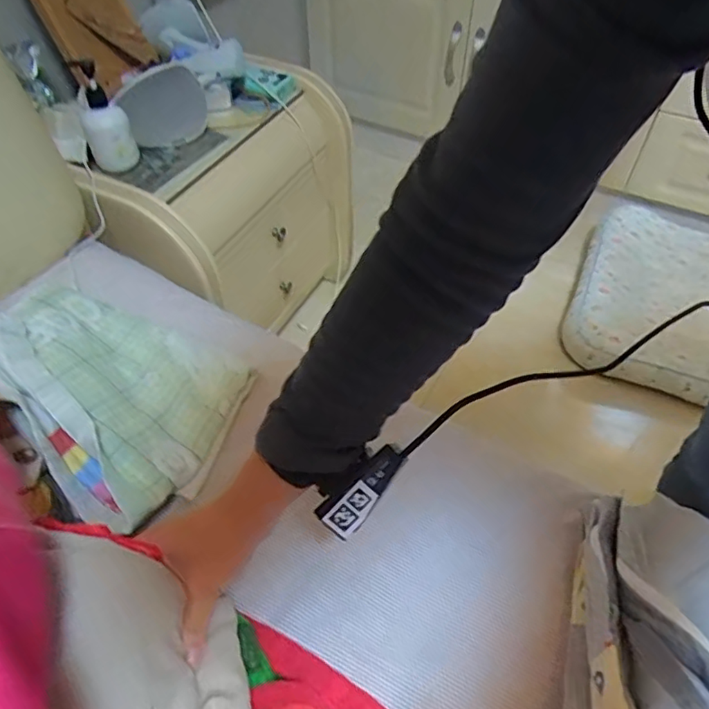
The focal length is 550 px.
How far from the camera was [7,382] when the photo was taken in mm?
486

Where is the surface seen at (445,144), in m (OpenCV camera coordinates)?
(0.047, -0.109, 0.288)

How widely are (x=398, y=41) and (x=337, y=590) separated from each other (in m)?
1.670

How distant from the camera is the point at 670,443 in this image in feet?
3.670

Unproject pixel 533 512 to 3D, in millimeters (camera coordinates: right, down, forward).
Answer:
(169, 149, 523)

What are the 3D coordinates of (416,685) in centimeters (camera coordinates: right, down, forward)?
(4.9, 25.9, 43.2)

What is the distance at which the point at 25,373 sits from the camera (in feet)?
1.636

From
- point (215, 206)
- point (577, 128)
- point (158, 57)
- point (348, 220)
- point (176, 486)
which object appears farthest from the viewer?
point (348, 220)

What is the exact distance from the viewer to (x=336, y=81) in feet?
5.230

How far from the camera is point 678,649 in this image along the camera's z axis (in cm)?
38.0

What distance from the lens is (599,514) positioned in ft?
1.520

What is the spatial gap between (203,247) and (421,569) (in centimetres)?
59.0

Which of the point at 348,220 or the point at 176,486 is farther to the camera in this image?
the point at 348,220

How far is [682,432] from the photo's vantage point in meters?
1.113

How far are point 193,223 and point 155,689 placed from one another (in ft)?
2.171

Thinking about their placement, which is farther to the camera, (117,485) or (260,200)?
(260,200)

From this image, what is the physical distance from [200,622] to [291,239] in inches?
32.21

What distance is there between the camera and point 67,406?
482 millimetres

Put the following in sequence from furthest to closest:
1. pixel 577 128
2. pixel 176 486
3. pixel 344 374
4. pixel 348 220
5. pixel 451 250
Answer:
pixel 348 220 > pixel 176 486 > pixel 344 374 > pixel 451 250 > pixel 577 128

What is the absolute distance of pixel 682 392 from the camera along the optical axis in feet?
3.782

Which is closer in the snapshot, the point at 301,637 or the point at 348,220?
the point at 301,637

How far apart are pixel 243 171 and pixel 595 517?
730 mm
